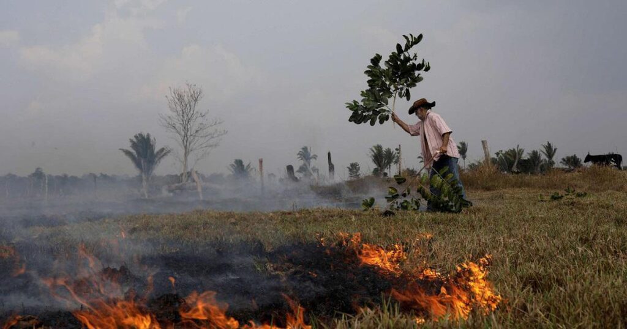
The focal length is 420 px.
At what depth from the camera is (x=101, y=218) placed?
941 cm

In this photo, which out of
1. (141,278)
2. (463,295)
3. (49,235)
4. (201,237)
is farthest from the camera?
(49,235)

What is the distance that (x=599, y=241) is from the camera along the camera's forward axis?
369cm

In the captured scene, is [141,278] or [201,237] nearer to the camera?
[141,278]

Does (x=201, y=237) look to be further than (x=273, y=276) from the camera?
Yes

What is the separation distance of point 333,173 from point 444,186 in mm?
19424

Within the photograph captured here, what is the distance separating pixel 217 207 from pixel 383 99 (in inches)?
355

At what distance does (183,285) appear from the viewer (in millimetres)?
2816

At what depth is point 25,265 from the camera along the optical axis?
11.7 ft

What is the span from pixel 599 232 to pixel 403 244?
2.02m

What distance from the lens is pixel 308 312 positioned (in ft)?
7.64

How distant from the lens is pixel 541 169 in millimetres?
28094

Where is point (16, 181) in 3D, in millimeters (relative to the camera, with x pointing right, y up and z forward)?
(-21748, -1234, 30688)

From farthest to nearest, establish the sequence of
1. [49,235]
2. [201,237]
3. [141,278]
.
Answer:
[49,235]
[201,237]
[141,278]

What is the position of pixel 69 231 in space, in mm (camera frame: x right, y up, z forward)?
(-3900, -1072, 6691)

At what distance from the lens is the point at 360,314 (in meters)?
2.05

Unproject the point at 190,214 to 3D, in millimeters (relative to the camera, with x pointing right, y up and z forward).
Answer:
(-2559, -1053, 8727)

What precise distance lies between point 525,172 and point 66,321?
2812 centimetres

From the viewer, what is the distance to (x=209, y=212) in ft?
29.7

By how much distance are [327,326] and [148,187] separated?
88.5 feet

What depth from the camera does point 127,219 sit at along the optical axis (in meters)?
8.48

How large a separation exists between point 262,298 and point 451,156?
17.7 feet

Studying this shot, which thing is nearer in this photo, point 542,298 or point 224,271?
point 542,298
